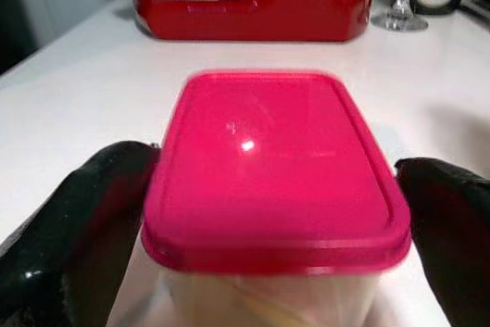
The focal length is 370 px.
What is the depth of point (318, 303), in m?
0.101
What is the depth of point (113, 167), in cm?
8.2
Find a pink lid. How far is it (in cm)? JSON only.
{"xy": [274, 182], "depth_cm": 8.9}
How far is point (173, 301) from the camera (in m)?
0.124
